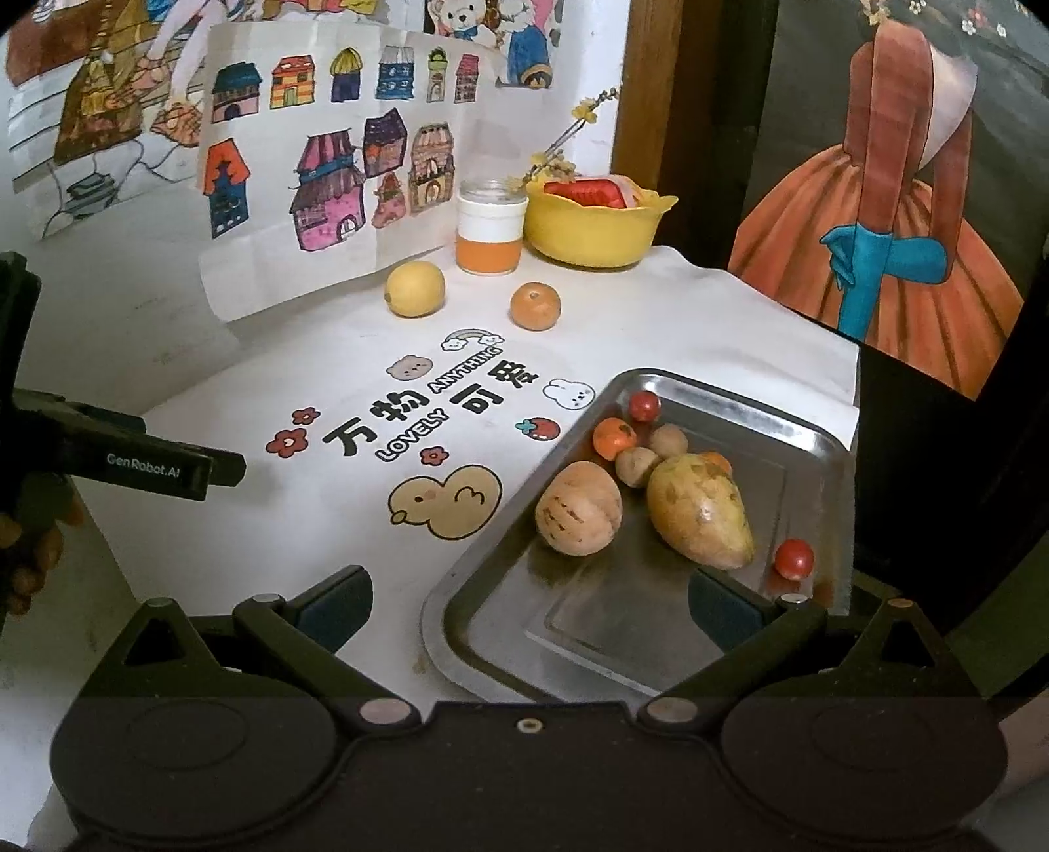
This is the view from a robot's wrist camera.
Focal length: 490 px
Q: If fog creeps into the image from the bottom edge, which of the yellow mango or the yellow lemon is swallowed first?
A: the yellow mango
Q: Would a gripper entering from the right border of the photo reach the yellow mango sooner than one entering from the left border?
A: yes
Q: To make the orange-and-white jar bump the yellow mango by a sideways shove, should the shove go rightward or leftward, as the camera sees it?
A: rightward
Q: Which has less clearance from the photo's bottom edge, the yellow lemon or the striped tan melon?
A: the striped tan melon
Q: Would the orange-and-white jar need a longer hook than the striped tan melon to pull it in to the camera?
A: yes
Q: For a time-of-flight sensor at the lens, would the orange near (534,304) or the yellow mango return its echo later? Answer the orange near (534,304) or the yellow mango.
A: the orange
